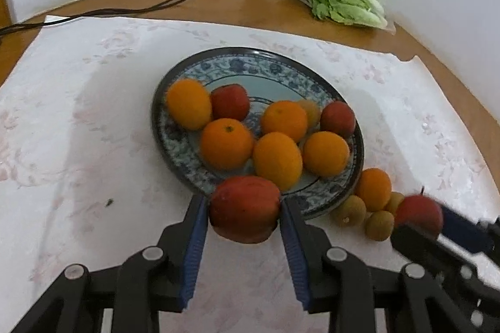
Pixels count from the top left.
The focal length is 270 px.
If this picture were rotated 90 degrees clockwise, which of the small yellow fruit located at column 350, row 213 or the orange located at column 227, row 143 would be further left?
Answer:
the small yellow fruit
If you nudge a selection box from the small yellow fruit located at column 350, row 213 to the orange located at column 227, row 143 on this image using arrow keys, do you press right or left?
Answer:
left
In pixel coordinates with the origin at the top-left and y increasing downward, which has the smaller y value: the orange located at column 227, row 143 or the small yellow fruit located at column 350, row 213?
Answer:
the orange
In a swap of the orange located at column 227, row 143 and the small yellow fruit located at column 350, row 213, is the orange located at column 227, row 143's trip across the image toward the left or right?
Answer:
right
